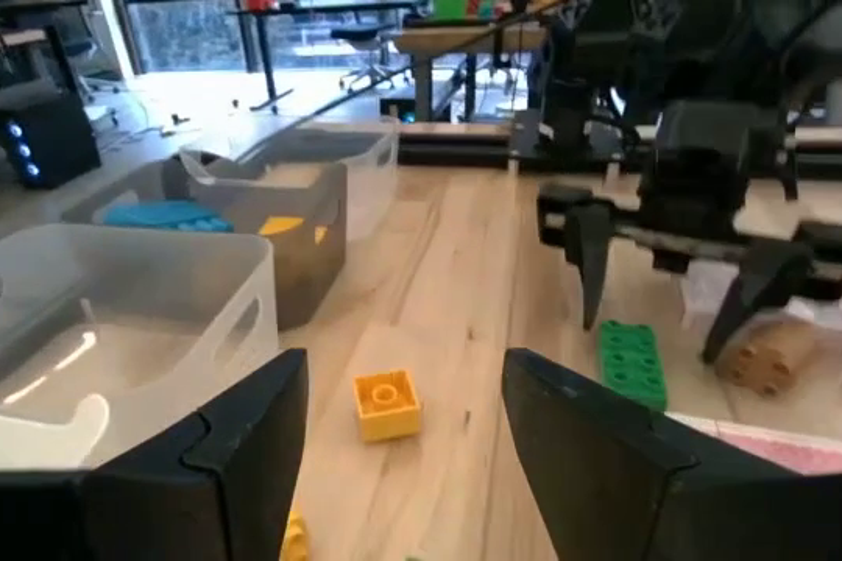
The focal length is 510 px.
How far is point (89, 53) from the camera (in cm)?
448.0
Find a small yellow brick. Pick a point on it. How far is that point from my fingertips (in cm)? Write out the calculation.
Where the fingertips would meet: pixel (414, 373), depth ≈ 11.0 cm
Small yellow brick: pixel (389, 404), depth ≈ 27.1 cm
Forward = object depth - fingertip depth = 27.1 - 11.0 = 16.1 cm
Right of the fingertips ≈ 0.1 cm
Down from the fingertips ≈ 4.5 cm
Total distance = √(forward² + right² + down²) = √(16.1² + 0.1² + 4.5²) = 16.7 cm
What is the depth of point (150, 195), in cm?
46.1
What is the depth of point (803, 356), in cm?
27.8
